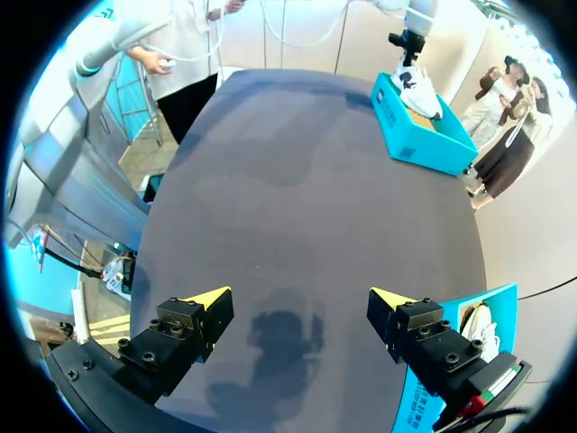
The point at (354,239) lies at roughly 0.39 meters from the camera.
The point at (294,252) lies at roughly 0.37 meters from the camera.
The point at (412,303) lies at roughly 0.07 meters from the camera.
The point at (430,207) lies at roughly 0.43 meters from the camera.
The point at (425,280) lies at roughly 0.36 meters from the camera.
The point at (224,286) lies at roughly 0.33 meters from the camera.
